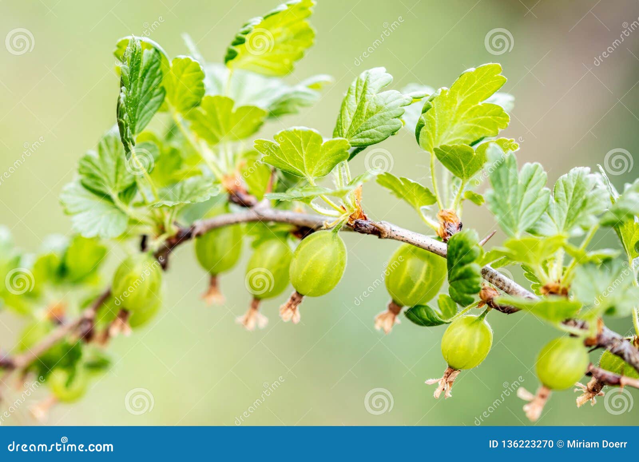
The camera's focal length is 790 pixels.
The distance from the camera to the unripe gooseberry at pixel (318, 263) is 169 mm.
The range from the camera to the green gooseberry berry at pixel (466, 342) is 161 mm.
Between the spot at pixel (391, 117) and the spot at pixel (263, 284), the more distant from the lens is the spot at pixel (263, 284).
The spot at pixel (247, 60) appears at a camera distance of 205 mm.
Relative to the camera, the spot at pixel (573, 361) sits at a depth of 146 mm.
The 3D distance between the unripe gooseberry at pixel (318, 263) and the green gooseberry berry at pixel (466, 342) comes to 35 mm.
